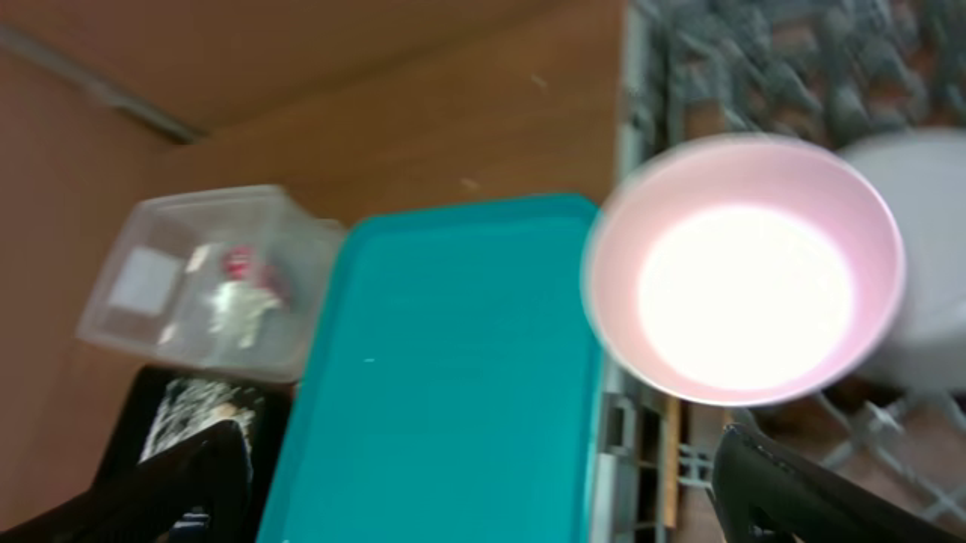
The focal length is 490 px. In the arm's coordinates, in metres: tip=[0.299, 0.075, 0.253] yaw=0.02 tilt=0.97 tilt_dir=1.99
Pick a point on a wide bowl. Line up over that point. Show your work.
Wide bowl: pixel (743, 272)
Spot straight below the gripper: (678, 482)
Gap right in the picture: about 0.055 m
Gap up in the picture: about 0.086 m
Picture right, in the arm's axes = (cos(yaw), sin(yaw)) = (cos(0.02), sin(0.02)) = (1.000, 0.020)
Picture up, in the arm's axes = (-sin(yaw), cos(yaw)) = (-0.020, 1.000)
Move = gap right * picture right + gap up * picture up = 0.055 * (1.000, 0.020) + 0.086 * (-0.020, 1.000) = (0.053, 0.087) m
Goal = tip + move = (0.299, 0.075) + (0.053, 0.087) = (0.352, 0.162) m
Length of the move = sqrt(0.053^2 + 0.087^2) = 0.102 m
Lined up already (within 0.02 m)? 0.102 >= 0.02, so no
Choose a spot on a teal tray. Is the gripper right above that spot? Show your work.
Teal tray: pixel (438, 347)
Spot straight below the gripper: (678, 482)
Gap right in the picture: about -0.188 m
Gap up in the picture: about 0.111 m
Picture right, in the arm's axes = (cos(yaw), sin(yaw)) = (cos(0.02), sin(0.02)) = (1.000, 0.020)
Picture up, in the arm's axes = (-sin(yaw), cos(yaw)) = (-0.020, 1.000)
Move = gap right * picture right + gap up * picture up = -0.188 * (1.000, 0.020) + 0.111 * (-0.020, 1.000) = (-0.190, 0.107) m
Goal = tip + move = (0.299, 0.075) + (-0.190, 0.107) = (0.109, 0.182) m
Length of the move = sqrt((-0.190)^2 + 0.107^2) = 0.218 m
Lined up (within 0.02 m)? 0.218 >= 0.02, so no
